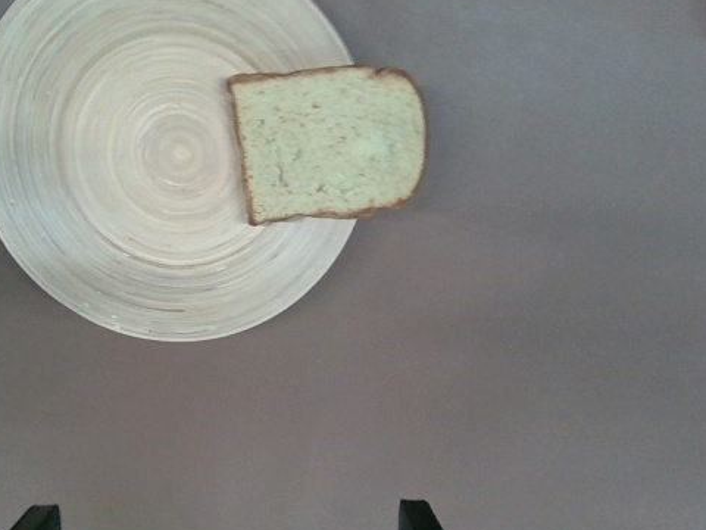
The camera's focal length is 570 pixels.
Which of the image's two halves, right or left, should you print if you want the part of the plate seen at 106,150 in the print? left
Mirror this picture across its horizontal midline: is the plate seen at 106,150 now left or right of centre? left
